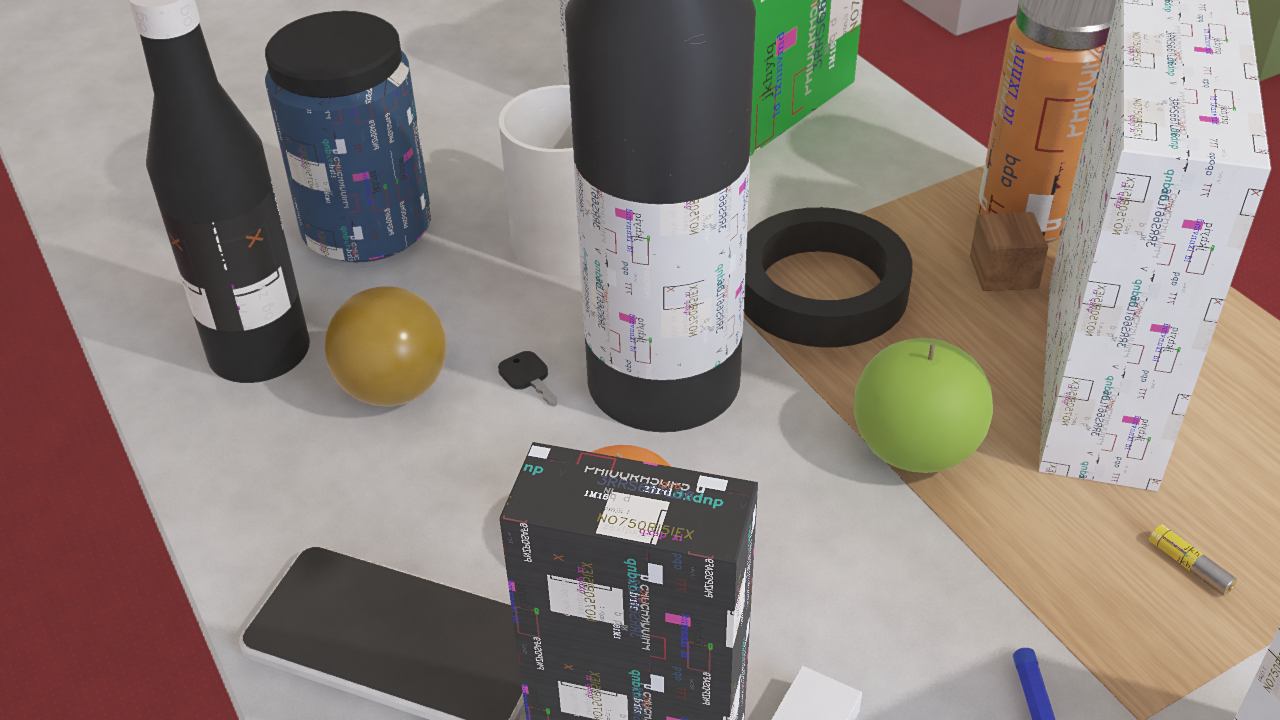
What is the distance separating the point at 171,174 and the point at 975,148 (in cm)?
53.8

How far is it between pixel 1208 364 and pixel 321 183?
1.739 feet

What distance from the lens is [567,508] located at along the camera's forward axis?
1.607ft

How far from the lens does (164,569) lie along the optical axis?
67.61 inches

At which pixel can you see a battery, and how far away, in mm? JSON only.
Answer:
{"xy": [1193, 560], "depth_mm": 677}

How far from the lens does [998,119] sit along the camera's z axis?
839 millimetres

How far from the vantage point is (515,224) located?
2.811ft

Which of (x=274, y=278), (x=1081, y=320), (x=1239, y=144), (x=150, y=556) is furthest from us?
(x=150, y=556)

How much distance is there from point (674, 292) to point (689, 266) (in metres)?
0.017

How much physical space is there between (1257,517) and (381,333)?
18.29 inches

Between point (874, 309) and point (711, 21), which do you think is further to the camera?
point (874, 309)

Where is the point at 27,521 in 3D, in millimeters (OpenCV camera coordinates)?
(-788, 208, 1780)

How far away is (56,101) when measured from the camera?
1.026m

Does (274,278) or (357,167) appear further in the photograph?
(357,167)

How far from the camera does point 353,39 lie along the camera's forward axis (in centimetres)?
81.4

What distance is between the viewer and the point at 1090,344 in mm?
669

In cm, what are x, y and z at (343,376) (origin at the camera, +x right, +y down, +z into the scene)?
(-16.0, 0.9, 74.7)

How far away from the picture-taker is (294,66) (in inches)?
31.21
